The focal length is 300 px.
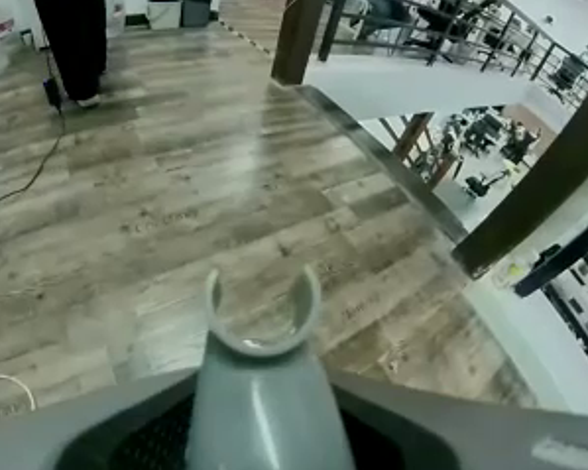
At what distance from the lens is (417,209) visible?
137.6 centimetres

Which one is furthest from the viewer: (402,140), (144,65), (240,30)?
(402,140)

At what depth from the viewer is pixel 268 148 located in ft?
4.43

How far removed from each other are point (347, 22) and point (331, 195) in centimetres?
310.6

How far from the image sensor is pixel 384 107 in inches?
103.50

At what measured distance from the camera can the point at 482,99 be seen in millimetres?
4101

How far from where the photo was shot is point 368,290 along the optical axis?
1031 mm

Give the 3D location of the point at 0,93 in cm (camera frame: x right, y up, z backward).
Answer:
(-168.7, 84.6, -112.0)

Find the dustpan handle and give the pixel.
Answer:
[266,443]

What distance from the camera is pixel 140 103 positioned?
1331mm

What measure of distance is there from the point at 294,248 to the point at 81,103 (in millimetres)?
1298

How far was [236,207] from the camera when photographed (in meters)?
1.09

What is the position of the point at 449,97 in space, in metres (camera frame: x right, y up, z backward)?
(1.941, 1.641, -3.330)

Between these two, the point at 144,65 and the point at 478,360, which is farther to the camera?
the point at 144,65

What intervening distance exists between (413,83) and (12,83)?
328.1cm

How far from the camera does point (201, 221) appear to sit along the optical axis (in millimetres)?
1004

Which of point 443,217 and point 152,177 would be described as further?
point 443,217

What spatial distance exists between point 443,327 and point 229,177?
98.7 cm
